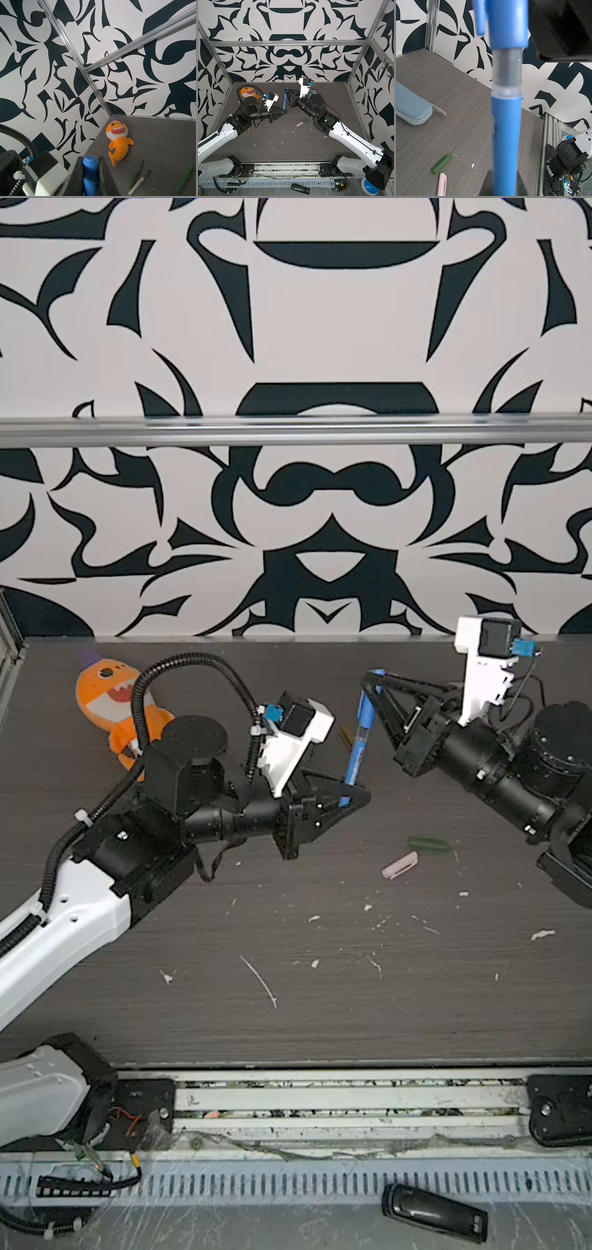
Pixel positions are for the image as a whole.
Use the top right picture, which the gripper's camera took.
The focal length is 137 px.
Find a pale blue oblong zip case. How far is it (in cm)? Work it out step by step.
Pixel: (402, 102)
Edge pixels: (399, 117), (414, 93)
Size in the image = sqrt((414 - 399)^2 + (117 - 93)^2) = 28 px
Actual size: about 8.0 cm
Depth = focal length * actual size / size in the image = 137 * 8.0 / 28 = 39.1 cm
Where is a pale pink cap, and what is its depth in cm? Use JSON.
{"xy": [441, 187], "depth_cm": 32.1}
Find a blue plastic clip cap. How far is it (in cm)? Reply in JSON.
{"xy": [506, 14], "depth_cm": 3.8}
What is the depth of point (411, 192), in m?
0.30
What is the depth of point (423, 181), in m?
0.32
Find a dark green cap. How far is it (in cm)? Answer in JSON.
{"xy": [442, 163], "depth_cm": 35.7}
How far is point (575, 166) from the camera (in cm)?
40.3
